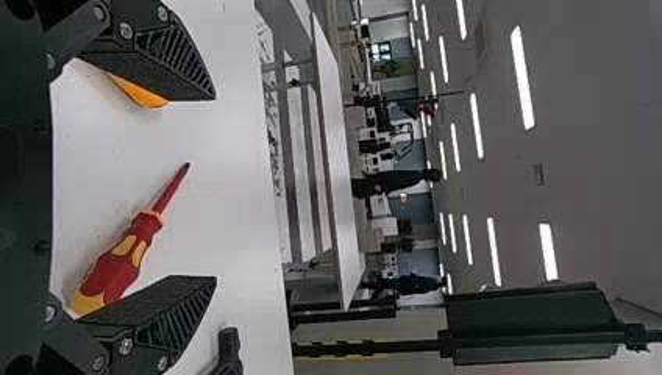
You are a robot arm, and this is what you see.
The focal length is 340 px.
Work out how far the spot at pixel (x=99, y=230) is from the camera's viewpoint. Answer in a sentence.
The picture puts the spot at pixel (x=99, y=230) at a depth of 0.27 metres.

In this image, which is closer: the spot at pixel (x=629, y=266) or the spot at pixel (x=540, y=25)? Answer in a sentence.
When the spot at pixel (x=629, y=266) and the spot at pixel (x=540, y=25) are compared by distance to the camera, the closer is the spot at pixel (x=629, y=266).

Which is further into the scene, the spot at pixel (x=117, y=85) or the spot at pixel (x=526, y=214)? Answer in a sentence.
Of the spot at pixel (x=117, y=85) and the spot at pixel (x=526, y=214), the one farther from the camera is the spot at pixel (x=526, y=214).

